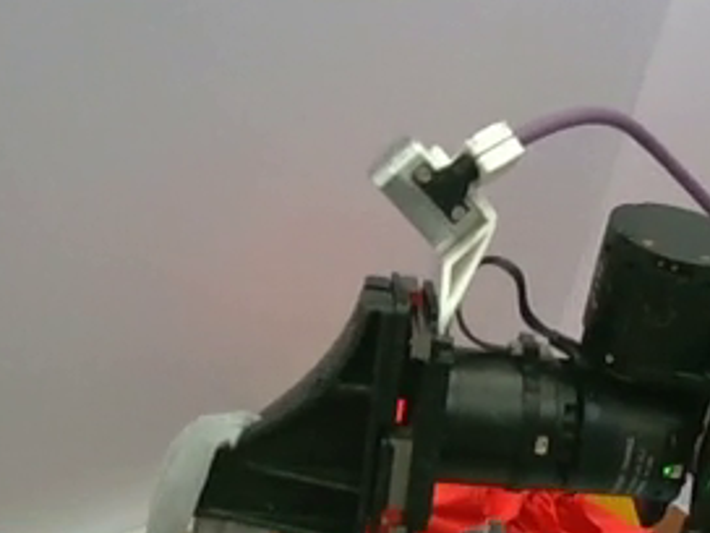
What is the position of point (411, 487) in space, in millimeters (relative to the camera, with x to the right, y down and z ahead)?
(21, 84, 386)

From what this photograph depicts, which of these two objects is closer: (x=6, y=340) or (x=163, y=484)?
(x=163, y=484)

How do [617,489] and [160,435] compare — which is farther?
[160,435]

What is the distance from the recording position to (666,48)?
97.9cm

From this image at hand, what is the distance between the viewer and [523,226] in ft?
3.272

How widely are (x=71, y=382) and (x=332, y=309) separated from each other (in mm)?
224

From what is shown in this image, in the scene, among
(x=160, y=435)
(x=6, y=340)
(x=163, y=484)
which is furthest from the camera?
(x=160, y=435)

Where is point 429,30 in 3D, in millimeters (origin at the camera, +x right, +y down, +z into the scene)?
(58, -175, 789)

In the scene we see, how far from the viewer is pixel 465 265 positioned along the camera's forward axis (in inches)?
15.40

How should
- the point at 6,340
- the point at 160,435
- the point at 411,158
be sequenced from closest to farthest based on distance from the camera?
the point at 411,158
the point at 6,340
the point at 160,435

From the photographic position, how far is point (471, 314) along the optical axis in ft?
3.339

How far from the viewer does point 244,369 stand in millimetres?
843

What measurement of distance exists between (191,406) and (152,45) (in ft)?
0.961

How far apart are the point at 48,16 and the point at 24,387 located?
0.805ft

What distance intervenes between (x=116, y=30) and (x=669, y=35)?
0.557 metres

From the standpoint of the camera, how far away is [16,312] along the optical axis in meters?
0.688

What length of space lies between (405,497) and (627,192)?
72.3 cm

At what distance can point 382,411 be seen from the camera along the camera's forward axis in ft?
1.270

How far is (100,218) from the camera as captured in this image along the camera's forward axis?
0.691 meters

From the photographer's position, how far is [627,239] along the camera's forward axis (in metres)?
0.365

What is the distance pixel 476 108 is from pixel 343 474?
522 millimetres

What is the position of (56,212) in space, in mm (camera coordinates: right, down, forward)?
(-177, -30, 672)

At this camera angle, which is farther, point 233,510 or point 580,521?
point 580,521
